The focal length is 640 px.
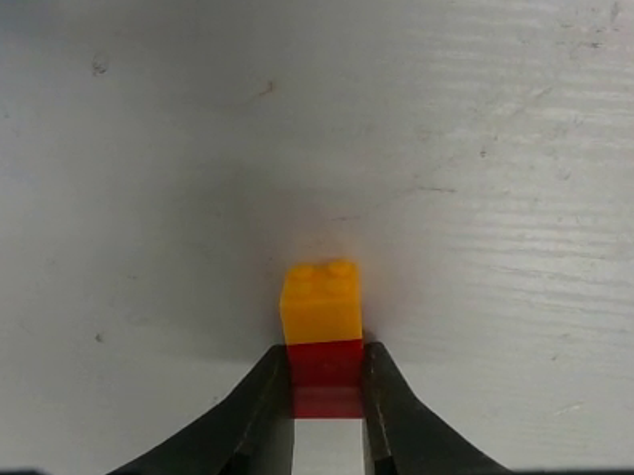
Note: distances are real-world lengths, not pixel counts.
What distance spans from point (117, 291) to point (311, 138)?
0.057 m

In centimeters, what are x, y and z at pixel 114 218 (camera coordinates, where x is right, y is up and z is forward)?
(-4.3, 0.4, 13.7)

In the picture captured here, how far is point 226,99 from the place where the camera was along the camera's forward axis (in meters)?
0.125

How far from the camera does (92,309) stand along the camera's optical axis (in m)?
0.147

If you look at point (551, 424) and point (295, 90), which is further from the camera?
point (551, 424)

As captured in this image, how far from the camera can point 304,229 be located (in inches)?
5.35

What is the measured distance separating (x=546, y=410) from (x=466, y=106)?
8.1 cm

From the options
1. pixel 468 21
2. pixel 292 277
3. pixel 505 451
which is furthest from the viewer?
pixel 505 451

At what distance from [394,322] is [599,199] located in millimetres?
52

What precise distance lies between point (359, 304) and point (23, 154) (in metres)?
0.075

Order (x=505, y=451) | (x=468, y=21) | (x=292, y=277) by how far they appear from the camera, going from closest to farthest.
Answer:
(x=468, y=21) → (x=292, y=277) → (x=505, y=451)

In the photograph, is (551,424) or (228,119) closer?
(228,119)

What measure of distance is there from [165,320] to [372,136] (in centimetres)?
6.4

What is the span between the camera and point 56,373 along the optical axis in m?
0.156

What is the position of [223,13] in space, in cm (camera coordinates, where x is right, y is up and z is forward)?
(-1.7, 4.0, 11.8)

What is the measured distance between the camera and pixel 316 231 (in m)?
0.136

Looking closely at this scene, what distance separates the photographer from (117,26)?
120 mm

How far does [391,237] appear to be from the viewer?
0.445 ft

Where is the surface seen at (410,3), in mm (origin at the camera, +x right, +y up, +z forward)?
(17, 42, 115)

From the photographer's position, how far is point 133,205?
0.136m

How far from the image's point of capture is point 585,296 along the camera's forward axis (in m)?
0.139

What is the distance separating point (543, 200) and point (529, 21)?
3.6 centimetres

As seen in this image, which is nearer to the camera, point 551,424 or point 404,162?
point 404,162
